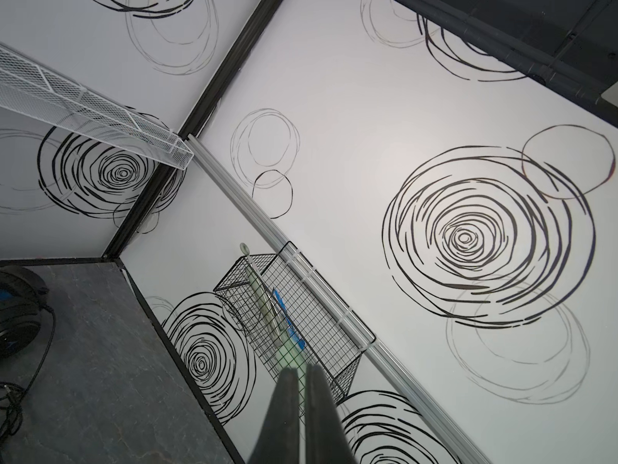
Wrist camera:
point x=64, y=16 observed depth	16.3 in
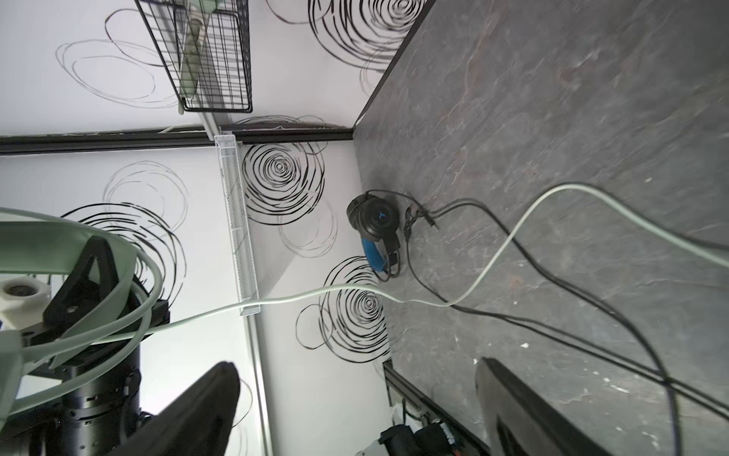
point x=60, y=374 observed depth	8.3 in
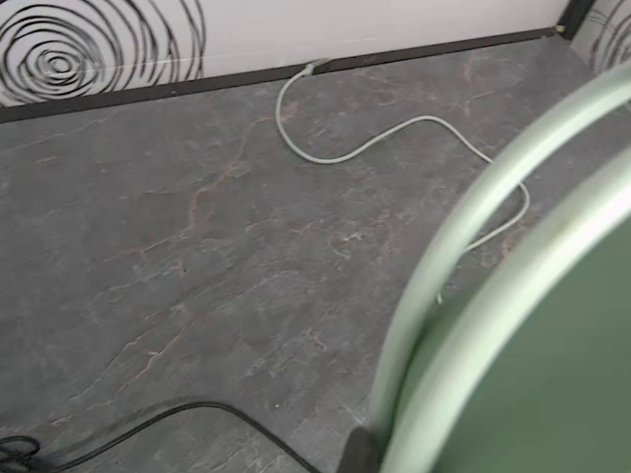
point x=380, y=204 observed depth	21.3 in
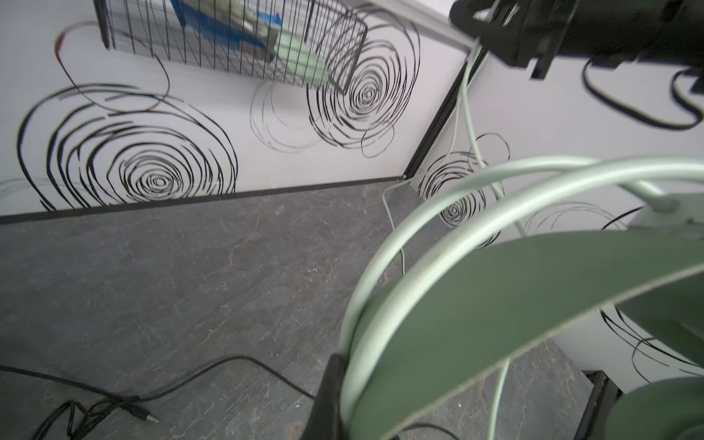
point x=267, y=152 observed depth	23.1 in
